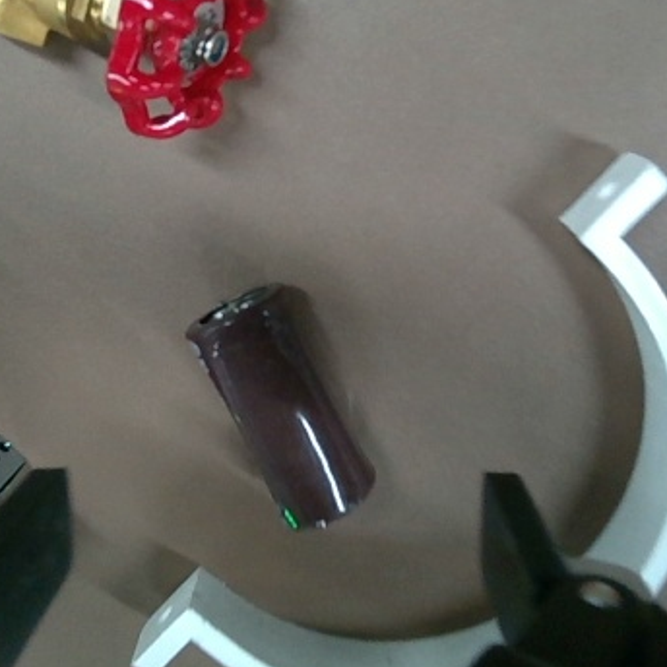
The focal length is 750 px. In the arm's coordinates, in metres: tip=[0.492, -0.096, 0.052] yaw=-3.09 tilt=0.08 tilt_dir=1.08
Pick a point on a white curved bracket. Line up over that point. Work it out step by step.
White curved bracket: pixel (266, 650)
Going straight down, the gripper lands at: (289, 443)
Offset right in the image ≈ -0.009 m
Offset up in the image ≈ -0.068 m
Image right, in the arm's axes = (cos(yaw), sin(yaw)) = (cos(-3.09), sin(-3.09)) = (-0.999, -0.052)
Image up, in the arm's axes = (-sin(yaw), cos(yaw)) = (0.052, -0.999)
Move = offset right × image right + offset up × image up = -0.009 × (-0.999, -0.052) + (-0.068) × (0.052, -0.999) = (0.005, 0.068) m
Goal = tip + move = (0.492, -0.096) + (0.005, 0.068) = (0.497, -0.028) m
Distance to move = √(0.005² + 0.068²) = 0.068 m
Lined up before moving (within 0.02 m)? 0.068 ≥ 0.02, so no
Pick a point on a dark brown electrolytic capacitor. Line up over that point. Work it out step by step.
Dark brown electrolytic capacitor: pixel (318, 476)
Going straight down, the gripper lands at: (289, 443)
Offset right in the image ≈ 0.009 m
Offset up in the image ≈ -0.009 m
Image right, in the arm's axes = (cos(yaw), sin(yaw)) = (cos(-3.09), sin(-3.09)) = (-0.999, -0.052)
Image up, in the arm's axes = (-sin(yaw), cos(yaw)) = (0.052, -0.999)
Move = offset right × image right + offset up × image up = 0.009 × (-0.999, -0.052) + (-0.009) × (0.052, -0.999) = (-0.009, 0.009) m
Goal = tip + move = (0.492, -0.096) + (-0.009, 0.009) = (0.483, -0.087) m
Distance to move = √((-0.009)² + 0.009²) = 0.013 m
Lined up before moving (within 0.02 m)? 0.013 < 0.02, so yes
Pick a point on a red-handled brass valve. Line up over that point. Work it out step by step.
Red-handled brass valve: pixel (181, 20)
Going straight down, the gripper lands at: (289, 443)
Offset right in the image ≈ -0.019 m
Offset up in the image ≈ 0.107 m
Image right, in the arm's axes = (cos(yaw), sin(yaw)) = (cos(-3.09), sin(-3.09)) = (-0.999, -0.052)
Image up, in the arm's axes = (-sin(yaw), cos(yaw)) = (0.052, -0.999)
Move = offset right × image right + offset up × image up = -0.019 × (-0.999, -0.052) + 0.107 × (0.052, -0.999) = (0.025, -0.106) m
Goal = tip + move = (0.492, -0.096) + (0.025, -0.106) = (0.517, -0.202) m
Distance to move = √(0.025² + (-0.106)²) = 0.109 m
Lined up before moving (within 0.02 m)? 0.109 ≥ 0.02, so no
